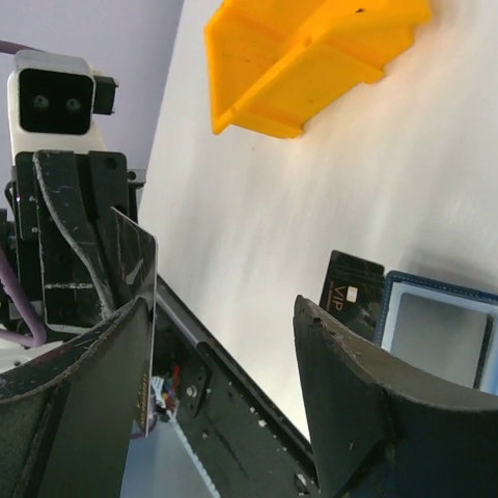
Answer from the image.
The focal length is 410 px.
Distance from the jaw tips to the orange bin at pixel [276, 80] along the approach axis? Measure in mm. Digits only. 209
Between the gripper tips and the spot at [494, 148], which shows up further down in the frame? the gripper tips
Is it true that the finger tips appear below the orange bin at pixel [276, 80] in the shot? yes
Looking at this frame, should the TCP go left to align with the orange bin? no
